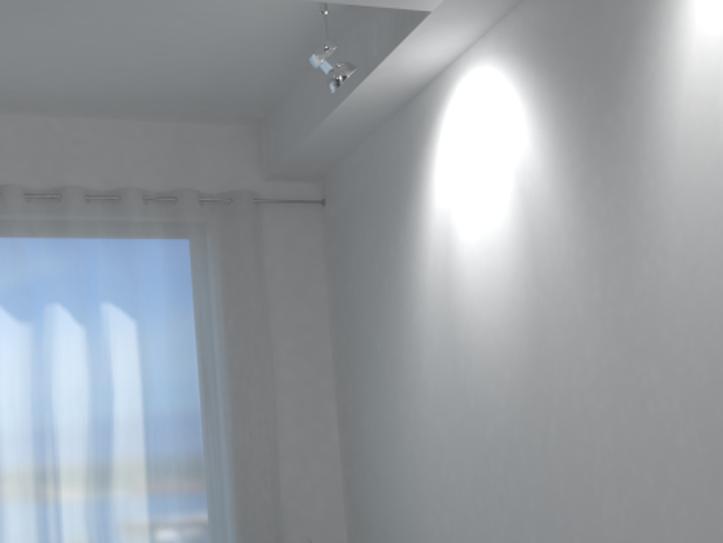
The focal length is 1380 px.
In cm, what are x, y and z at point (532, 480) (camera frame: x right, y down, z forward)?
(64, 78, 509)

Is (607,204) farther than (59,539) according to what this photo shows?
No

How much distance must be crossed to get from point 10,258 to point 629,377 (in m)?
3.42

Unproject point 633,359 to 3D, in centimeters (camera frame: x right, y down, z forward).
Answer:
(89, 28, 443)

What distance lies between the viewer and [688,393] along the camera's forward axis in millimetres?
4127

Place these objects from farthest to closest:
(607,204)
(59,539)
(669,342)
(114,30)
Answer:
(59,539), (114,30), (607,204), (669,342)

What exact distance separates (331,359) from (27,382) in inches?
61.2

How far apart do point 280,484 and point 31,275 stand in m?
1.58

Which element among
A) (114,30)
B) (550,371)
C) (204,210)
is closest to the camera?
(550,371)

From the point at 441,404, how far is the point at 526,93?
1.46m

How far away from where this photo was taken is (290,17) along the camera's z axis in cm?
598

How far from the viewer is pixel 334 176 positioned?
7185mm

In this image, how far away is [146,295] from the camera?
6.88m

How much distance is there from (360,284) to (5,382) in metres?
1.74

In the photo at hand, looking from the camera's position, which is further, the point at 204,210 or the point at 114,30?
the point at 204,210

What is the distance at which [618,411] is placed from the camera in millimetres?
4513

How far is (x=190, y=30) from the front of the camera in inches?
238

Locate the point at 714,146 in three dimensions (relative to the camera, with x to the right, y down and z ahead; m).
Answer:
(1.04, -0.37, 4.02)

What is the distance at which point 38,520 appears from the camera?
21.2 ft

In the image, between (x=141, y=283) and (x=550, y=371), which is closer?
(x=550, y=371)

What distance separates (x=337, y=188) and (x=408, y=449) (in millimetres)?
1561

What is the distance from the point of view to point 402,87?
6.03m

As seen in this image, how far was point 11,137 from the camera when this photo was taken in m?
6.93
